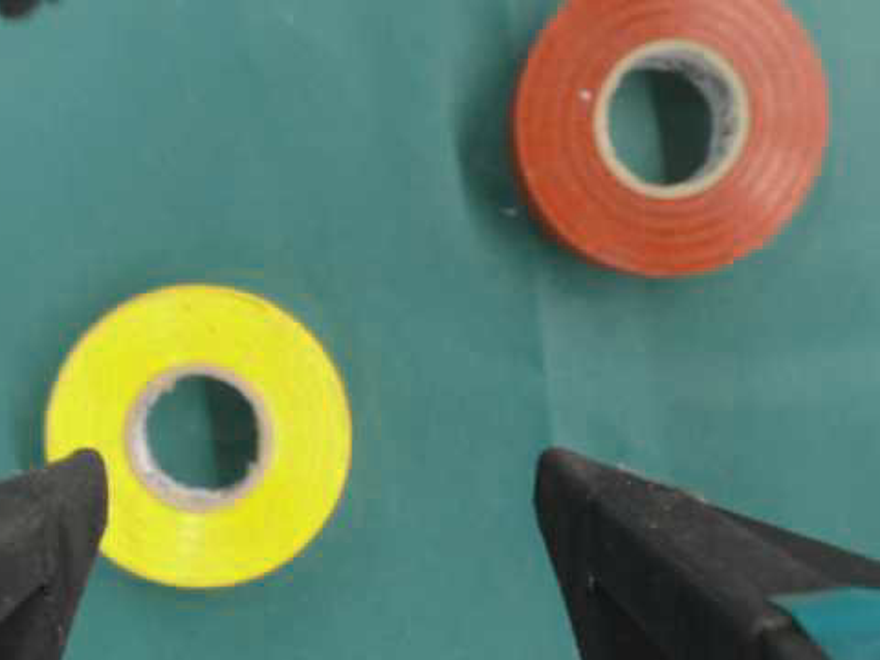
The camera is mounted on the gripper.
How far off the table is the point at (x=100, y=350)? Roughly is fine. About 2 cm
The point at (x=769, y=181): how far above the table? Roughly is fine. About 2 cm
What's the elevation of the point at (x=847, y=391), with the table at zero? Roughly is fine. About 0 cm
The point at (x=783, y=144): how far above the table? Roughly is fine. About 2 cm
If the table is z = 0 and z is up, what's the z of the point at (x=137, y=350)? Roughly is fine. About 2 cm
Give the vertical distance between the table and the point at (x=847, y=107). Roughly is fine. About 0 cm
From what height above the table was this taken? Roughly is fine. About 30 cm
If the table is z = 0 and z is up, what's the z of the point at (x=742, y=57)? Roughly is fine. About 2 cm
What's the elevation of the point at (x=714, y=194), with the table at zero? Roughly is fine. About 2 cm
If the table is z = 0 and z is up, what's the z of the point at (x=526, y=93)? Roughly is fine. About 2 cm
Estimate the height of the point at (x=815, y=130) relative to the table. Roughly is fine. About 2 cm
